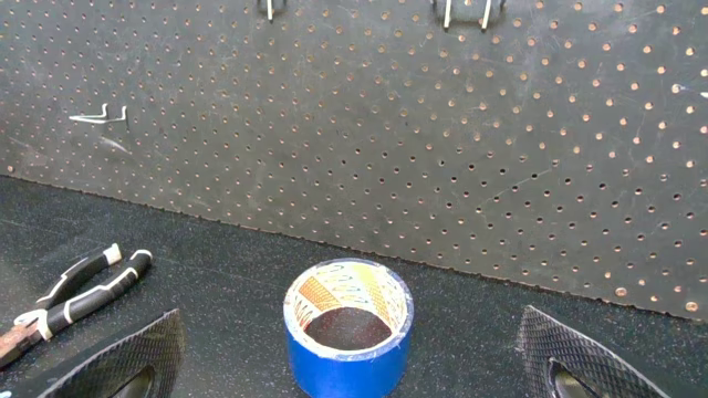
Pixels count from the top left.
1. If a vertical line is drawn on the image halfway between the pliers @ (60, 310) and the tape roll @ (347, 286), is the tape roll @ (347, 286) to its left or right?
Right
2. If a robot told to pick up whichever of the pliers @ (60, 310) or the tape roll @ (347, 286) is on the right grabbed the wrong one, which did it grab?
The pliers
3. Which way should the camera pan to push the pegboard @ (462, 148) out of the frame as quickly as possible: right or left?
Left
